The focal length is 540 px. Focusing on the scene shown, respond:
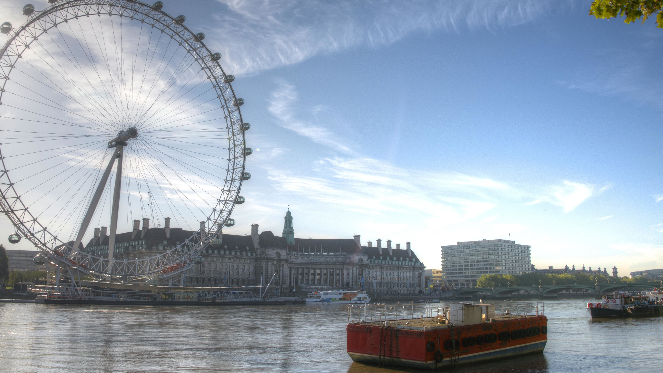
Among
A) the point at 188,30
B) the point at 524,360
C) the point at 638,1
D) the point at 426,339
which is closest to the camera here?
the point at 638,1

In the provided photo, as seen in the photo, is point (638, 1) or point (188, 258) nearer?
point (638, 1)

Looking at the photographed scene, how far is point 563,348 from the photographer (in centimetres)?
4184

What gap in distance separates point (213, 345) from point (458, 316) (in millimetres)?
19677

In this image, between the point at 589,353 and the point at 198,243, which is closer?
the point at 589,353

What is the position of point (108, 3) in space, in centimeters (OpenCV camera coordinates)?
(-2444, -2001, 5977)

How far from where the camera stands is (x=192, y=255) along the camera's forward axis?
260 feet

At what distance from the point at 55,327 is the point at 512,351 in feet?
135

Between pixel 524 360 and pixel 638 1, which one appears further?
pixel 524 360

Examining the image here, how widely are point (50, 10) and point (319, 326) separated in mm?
44622

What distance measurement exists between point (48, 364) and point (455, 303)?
23514 millimetres

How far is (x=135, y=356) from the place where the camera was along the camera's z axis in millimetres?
34242

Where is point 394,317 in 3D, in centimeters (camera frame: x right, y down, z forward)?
(714, 1476, 6067)

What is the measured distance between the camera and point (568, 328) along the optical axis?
5862 centimetres

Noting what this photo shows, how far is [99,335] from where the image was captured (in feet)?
148

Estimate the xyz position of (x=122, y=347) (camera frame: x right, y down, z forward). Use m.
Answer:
(-14.97, 11.50, 38.57)

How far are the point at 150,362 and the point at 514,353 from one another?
75.5 feet

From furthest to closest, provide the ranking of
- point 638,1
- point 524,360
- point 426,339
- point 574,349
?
point 574,349, point 524,360, point 426,339, point 638,1

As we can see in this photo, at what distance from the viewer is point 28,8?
57605 mm

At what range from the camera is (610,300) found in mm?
78208

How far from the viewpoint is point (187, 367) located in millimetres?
30300

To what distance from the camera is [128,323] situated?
5937 cm

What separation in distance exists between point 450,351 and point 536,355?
432 inches
